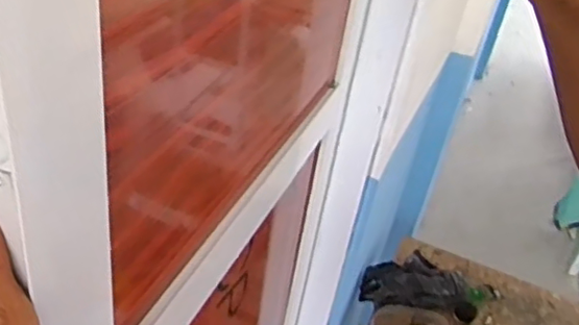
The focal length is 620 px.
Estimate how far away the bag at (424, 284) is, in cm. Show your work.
Edges: (359, 288), (476, 308)
True size: about 30.8 cm
Size in the image = sqrt((476 - 359)^2 + (308 - 288)^2) = 119 px
Depth = focal length * true size / size in the image = 620 * 30.8 / 119 = 160.5 cm
